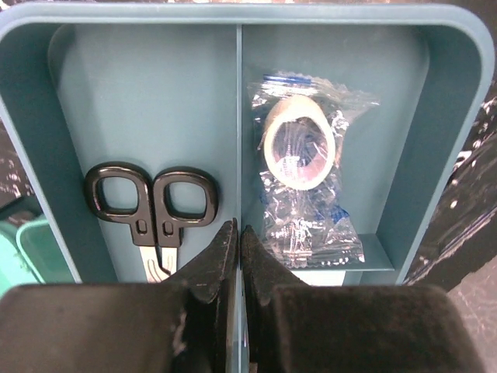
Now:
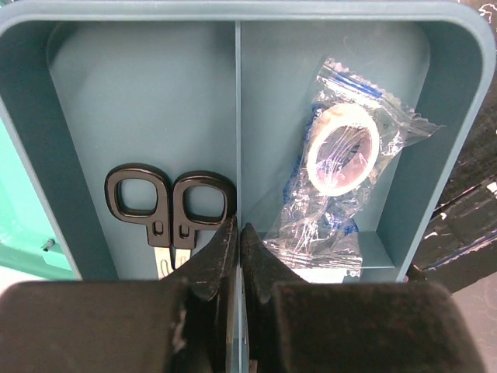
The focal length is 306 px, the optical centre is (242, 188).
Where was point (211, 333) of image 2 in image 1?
on the gripper
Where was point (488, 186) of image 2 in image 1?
hidden
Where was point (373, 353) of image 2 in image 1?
on the gripper
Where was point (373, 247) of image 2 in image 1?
moved
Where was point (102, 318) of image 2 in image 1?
on the gripper
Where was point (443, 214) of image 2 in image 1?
hidden
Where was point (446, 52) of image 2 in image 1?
moved
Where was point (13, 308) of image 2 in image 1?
on the gripper
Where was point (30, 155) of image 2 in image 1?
moved
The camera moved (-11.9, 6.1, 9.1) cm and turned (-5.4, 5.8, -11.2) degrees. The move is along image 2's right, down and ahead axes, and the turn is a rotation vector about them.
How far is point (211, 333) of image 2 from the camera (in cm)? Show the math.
Match in image 1: it moves with the camera, so can't triangulate
Depth ≈ 5.4 cm
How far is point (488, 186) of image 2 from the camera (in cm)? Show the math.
Match in image 1: hidden, so can't triangulate
Depth ≈ 30.9 cm
